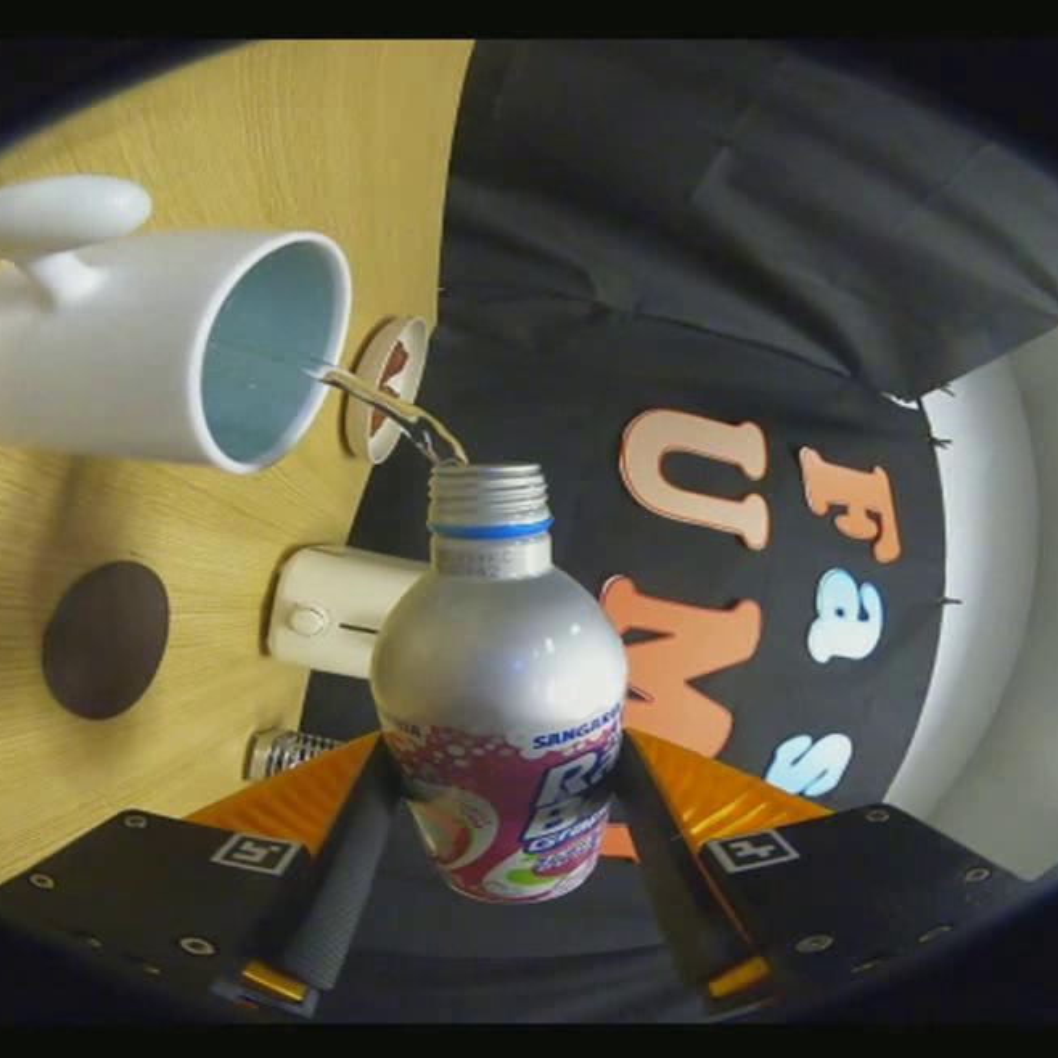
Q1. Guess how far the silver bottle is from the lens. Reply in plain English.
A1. The silver bottle sits about 105 mm away.

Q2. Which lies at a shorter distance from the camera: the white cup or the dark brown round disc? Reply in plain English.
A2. The white cup is the nearer one.

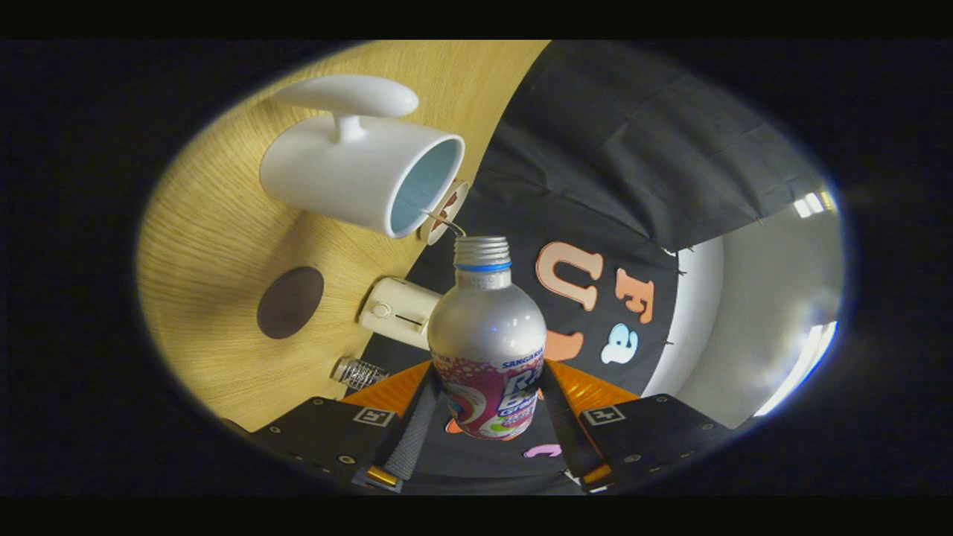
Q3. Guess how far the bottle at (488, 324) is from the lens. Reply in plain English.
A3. The bottle at (488, 324) sits about 106 mm away.

